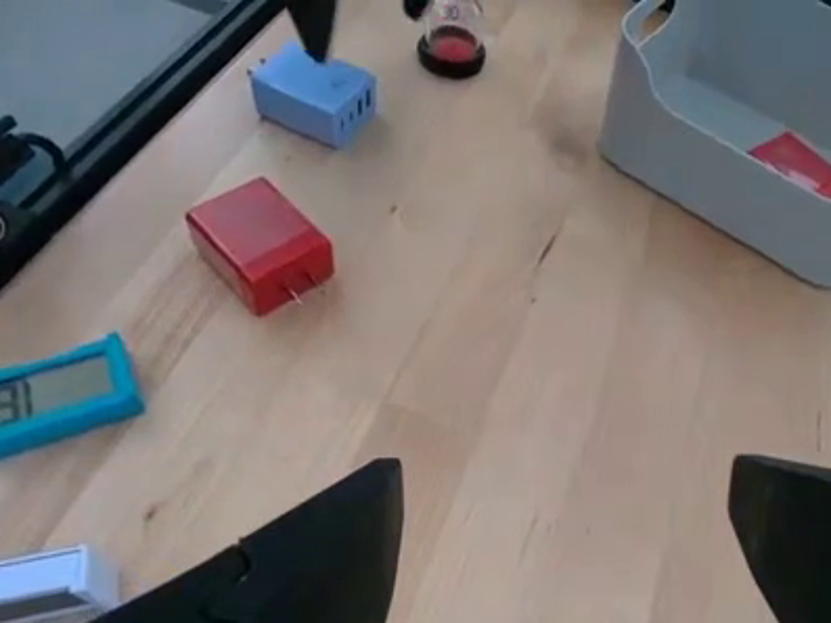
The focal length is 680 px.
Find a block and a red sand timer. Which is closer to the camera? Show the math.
Block: at (312, 95), depth ≈ 38.3 cm
Red sand timer: at (453, 53), depth ≈ 44.7 cm
Comparison: 38.3 < 44.7
Answer: block
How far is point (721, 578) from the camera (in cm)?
29.6
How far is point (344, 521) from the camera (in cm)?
8.1
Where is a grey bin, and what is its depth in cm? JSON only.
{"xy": [754, 70], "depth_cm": 46.1}
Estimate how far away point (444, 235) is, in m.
0.38
